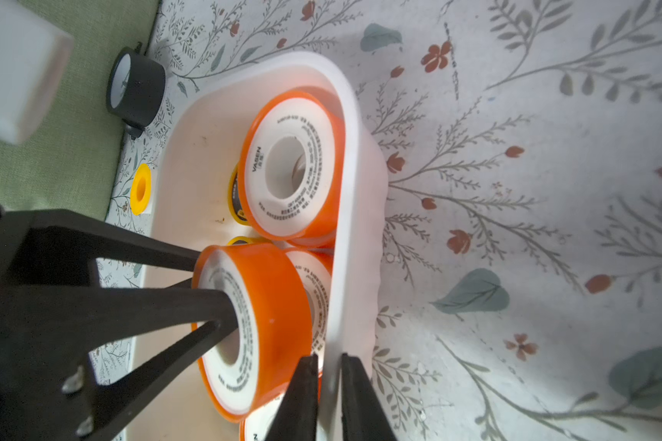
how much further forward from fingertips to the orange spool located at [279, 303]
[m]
0.019 m

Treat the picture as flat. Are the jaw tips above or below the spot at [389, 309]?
below

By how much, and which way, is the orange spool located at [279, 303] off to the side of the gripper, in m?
0.021 m left

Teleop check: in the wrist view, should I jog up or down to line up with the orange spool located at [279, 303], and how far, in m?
0.014 m up

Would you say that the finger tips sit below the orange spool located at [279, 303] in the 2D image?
yes

